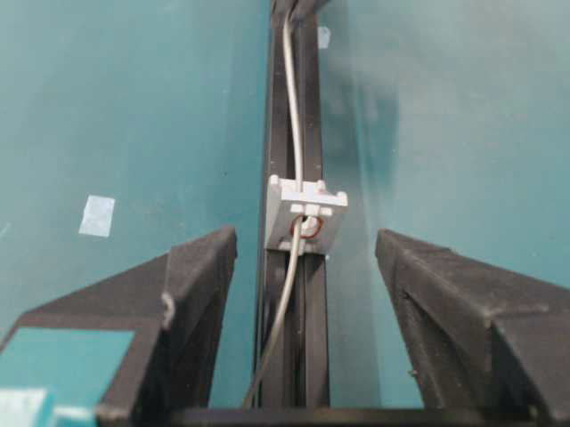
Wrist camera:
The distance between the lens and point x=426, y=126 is 28.4 centimeters.
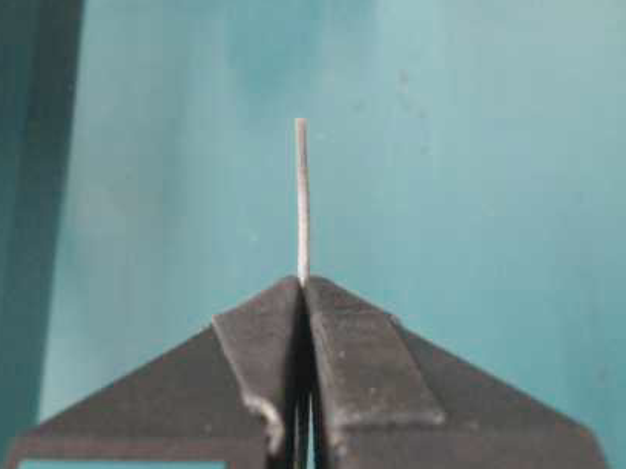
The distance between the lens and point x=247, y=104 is 30.4 centimeters.
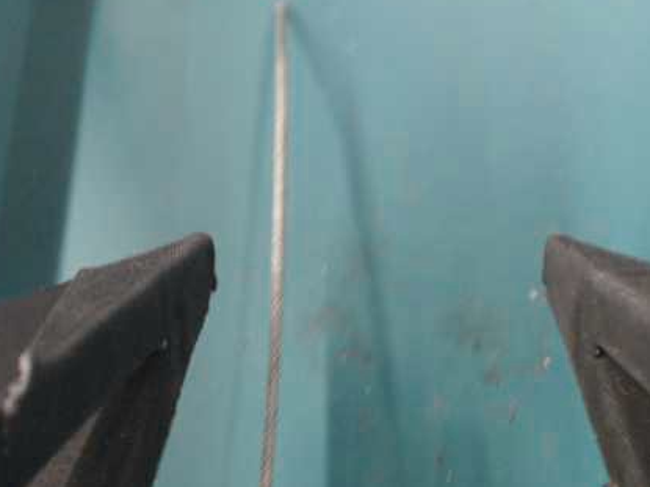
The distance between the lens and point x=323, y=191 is 21.1 centimeters.
